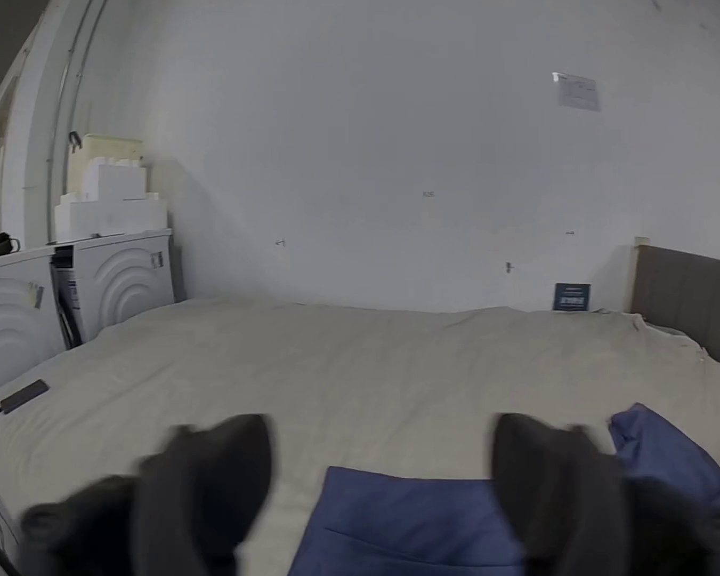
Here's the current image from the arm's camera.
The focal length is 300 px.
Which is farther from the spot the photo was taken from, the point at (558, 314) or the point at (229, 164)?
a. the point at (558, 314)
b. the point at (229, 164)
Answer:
b
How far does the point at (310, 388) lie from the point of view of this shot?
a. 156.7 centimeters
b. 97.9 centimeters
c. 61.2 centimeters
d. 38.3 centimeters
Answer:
c
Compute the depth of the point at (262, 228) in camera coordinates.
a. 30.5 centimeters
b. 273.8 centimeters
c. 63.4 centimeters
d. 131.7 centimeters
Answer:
d
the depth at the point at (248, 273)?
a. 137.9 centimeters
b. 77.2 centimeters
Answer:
a
